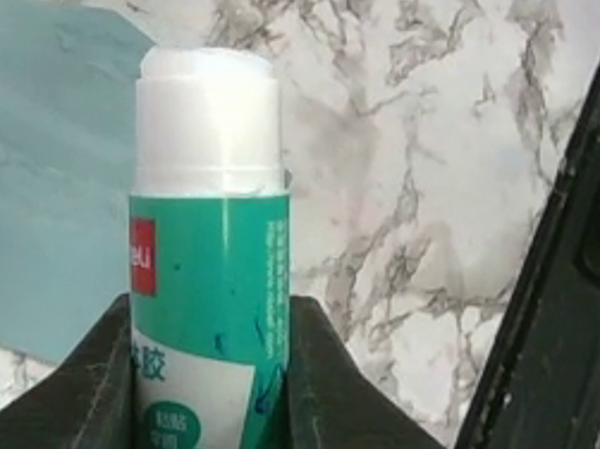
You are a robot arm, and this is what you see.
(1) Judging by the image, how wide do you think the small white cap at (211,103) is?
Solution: about 16mm
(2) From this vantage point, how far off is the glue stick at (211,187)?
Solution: about 104mm
